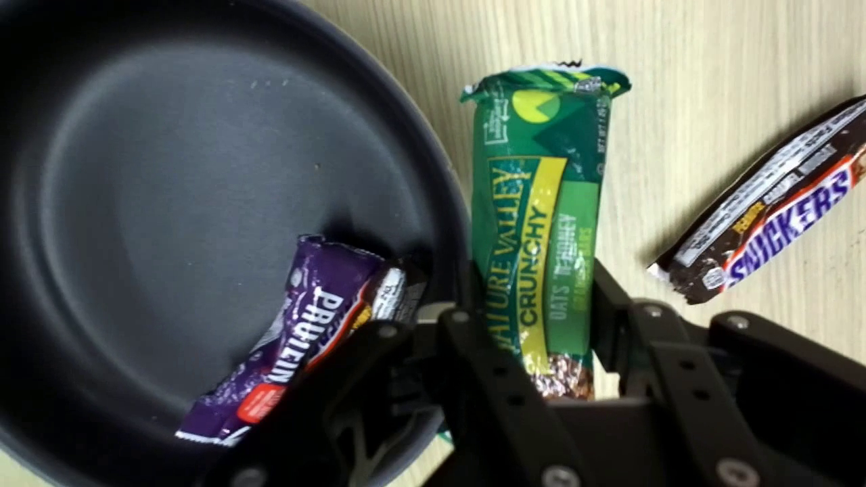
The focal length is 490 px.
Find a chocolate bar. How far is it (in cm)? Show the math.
Location: (779, 203)
Endpoints: (747, 170), (799, 234)
Size in pixels = √((799 − 747)² + (234 − 170)²) = 82 px
True size ≈ 4.2 cm
Distance from the camera = focal length × true size / size in pixels = 490 × 4.2 / 82 = 25.1 cm
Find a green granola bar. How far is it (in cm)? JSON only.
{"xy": [541, 222], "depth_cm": 14.5}
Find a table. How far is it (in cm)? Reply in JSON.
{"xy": [710, 67], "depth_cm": 24.9}
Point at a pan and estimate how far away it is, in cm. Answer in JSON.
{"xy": [203, 156], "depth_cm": 27.0}
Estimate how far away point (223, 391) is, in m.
0.256
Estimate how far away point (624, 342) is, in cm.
12.8
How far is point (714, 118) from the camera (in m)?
0.256
